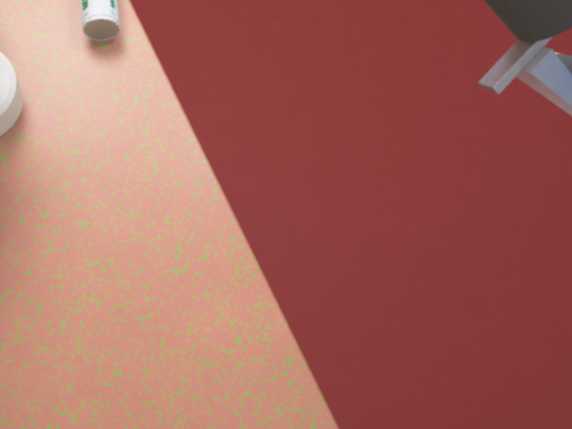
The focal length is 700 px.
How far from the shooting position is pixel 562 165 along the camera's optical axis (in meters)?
1.635

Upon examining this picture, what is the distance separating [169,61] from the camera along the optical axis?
1.578 metres

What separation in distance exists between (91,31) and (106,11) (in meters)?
0.024

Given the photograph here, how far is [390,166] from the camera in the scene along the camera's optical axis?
157.0 cm

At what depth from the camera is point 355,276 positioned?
1.470 meters

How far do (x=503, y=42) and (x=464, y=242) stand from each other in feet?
1.765

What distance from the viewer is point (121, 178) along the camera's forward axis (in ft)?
1.936

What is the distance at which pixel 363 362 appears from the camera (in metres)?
1.411

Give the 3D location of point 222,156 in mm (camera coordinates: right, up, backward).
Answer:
(-138, 126, -1518)

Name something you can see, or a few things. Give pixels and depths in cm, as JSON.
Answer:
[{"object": "battery", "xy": [98, 4], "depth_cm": 60.7}]

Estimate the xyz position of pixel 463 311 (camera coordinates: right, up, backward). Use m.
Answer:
(0.369, -0.201, -1.479)

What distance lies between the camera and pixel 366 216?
1.520 metres

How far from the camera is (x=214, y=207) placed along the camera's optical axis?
59.4 centimetres
